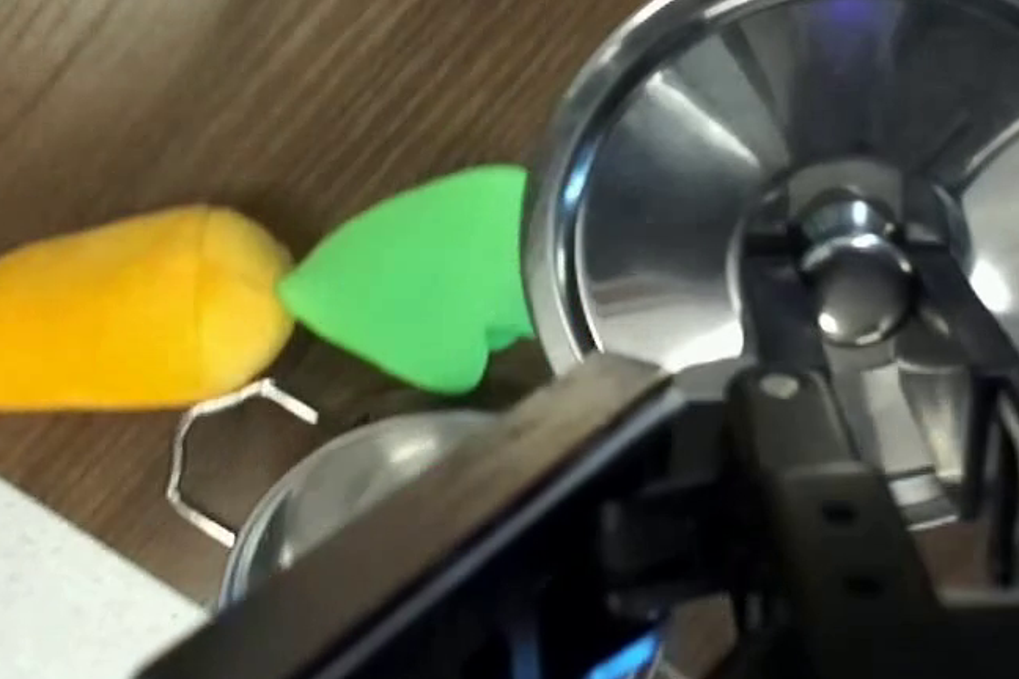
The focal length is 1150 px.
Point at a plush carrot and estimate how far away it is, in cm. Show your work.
Position in the image: (115, 318)
Endpoints: (20, 248), (57, 409)
Span in pixels = sqrt((57 - 20)^2 + (409 - 248)^2) = 165 px
Real span ≈ 3.3 cm
Depth = focal length * real span / span in pixels = 1150 * 3.3 / 165 = 23.0 cm
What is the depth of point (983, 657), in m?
0.085
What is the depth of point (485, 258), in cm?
25.3
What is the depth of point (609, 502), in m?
0.107
